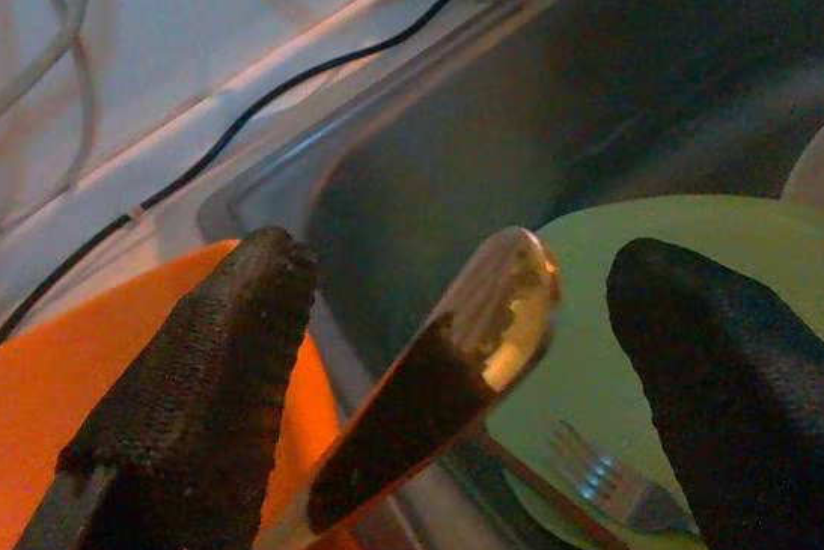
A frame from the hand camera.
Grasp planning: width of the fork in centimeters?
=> Approximately 2.6 cm
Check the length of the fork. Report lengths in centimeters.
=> Approximately 7.6 cm
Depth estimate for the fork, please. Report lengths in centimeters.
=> Approximately 31.7 cm
